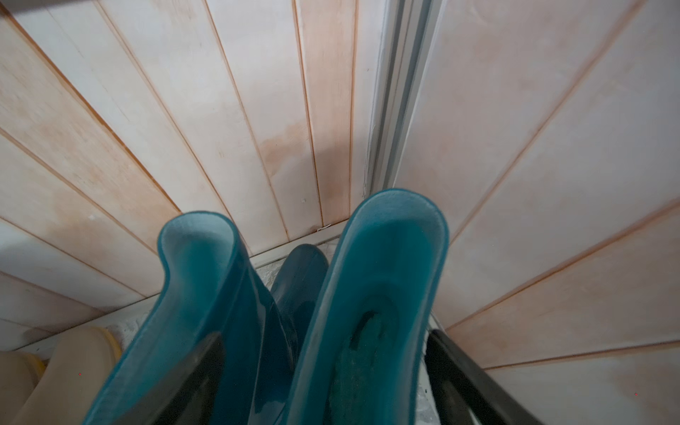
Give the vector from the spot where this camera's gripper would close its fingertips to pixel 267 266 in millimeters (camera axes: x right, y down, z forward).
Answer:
(-101, 40, 310)

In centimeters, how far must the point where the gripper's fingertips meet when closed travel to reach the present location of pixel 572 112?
18.4

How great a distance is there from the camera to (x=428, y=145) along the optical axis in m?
0.263

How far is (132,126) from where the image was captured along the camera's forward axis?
0.212 meters

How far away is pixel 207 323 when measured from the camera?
10.7cm

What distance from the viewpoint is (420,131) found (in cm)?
26.5

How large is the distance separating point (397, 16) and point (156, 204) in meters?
0.310

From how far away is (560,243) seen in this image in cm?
17.0

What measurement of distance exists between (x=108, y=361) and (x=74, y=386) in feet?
0.117

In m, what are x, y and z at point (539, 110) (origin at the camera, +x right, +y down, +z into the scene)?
(0.140, -0.060, 0.155)

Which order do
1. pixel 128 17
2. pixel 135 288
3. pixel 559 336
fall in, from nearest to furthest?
1. pixel 128 17
2. pixel 559 336
3. pixel 135 288

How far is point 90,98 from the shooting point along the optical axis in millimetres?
188

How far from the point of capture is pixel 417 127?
0.873 ft

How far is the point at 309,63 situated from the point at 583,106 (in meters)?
0.195

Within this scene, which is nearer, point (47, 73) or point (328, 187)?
point (47, 73)

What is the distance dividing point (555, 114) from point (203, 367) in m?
0.223

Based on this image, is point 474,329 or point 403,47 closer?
point 403,47

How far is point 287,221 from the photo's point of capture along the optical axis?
385 millimetres

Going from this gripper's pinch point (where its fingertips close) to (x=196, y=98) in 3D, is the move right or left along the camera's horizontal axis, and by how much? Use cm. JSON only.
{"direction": "left", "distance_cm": 11.5}

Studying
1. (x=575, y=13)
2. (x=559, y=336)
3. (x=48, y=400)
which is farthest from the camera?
(x=48, y=400)

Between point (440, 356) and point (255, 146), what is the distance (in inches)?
9.57

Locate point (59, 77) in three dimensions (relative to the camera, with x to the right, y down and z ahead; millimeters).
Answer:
(-196, -91, 174)

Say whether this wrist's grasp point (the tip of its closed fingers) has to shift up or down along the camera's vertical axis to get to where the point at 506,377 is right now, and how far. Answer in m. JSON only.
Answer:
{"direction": "down", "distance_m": 0.124}

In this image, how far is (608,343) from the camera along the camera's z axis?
16.1 cm

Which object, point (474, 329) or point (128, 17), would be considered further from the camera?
point (474, 329)

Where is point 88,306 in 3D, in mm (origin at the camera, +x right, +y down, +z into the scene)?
(-366, 140, 366)

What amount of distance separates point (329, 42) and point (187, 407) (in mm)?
242
